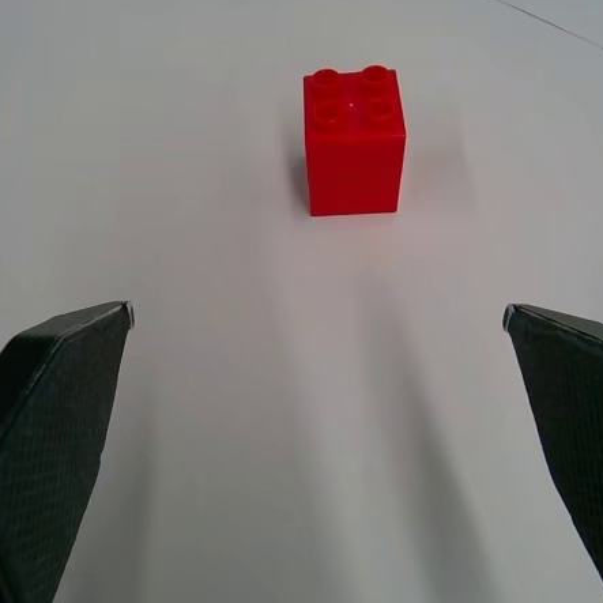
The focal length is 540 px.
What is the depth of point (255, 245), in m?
0.188
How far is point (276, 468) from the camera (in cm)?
14.2
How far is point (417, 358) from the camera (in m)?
0.157
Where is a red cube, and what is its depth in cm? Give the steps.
Position in the image: (354, 138)
Opposite edges: (352, 72), (358, 213)
Span in the image = √((358 − 352)² + (213 − 72)²) = 141 px
Real span ≈ 4.6 cm
Depth = focal length × real span ÷ span in the image = 540 × 4.6 ÷ 141 = 17.6 cm
